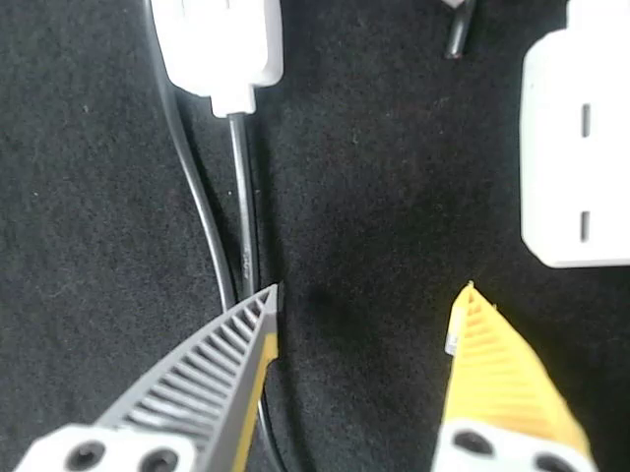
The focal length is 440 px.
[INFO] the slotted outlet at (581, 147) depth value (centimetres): 9.5
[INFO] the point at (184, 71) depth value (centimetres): 11.5
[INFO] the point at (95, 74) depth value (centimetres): 13.8
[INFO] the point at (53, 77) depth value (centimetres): 14.1
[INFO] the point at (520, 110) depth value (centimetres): 11.1
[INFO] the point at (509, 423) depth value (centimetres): 7.1
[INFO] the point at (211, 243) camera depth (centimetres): 13.2
